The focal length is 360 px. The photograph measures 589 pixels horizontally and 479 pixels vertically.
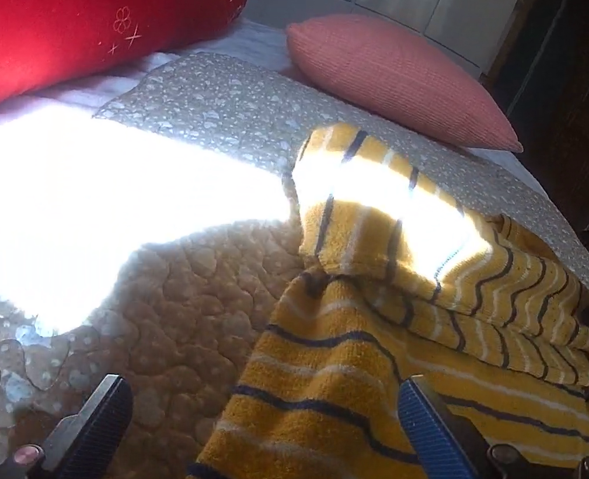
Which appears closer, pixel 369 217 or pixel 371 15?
pixel 369 217

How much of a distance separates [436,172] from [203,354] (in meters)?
0.395

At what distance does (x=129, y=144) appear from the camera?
253mm

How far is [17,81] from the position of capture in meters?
0.231

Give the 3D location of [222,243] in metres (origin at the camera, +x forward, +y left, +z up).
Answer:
(0.206, 0.042, -0.002)

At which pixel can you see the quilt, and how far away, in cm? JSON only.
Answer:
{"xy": [105, 215], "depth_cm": 18.8}

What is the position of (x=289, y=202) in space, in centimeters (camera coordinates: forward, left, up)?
(26.4, 0.4, 2.7)

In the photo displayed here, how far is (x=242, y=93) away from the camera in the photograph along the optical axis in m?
0.402

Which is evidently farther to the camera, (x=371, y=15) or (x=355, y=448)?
(x=371, y=15)

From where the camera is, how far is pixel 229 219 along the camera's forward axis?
22.5 centimetres

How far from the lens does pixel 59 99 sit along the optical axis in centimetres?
28.1

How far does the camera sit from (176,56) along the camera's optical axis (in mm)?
456

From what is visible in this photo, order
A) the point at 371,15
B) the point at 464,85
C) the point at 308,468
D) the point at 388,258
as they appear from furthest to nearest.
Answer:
the point at 371,15
the point at 464,85
the point at 388,258
the point at 308,468

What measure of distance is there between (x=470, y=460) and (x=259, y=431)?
0.261 ft

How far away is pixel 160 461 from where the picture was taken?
0.344 ft

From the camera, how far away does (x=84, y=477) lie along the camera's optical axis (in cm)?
6.3

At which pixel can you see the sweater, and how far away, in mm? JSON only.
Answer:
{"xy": [327, 448], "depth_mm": 116}

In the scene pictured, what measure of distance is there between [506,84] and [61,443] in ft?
11.294

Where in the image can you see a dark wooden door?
(578, 80)

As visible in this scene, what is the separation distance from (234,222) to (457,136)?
0.472m
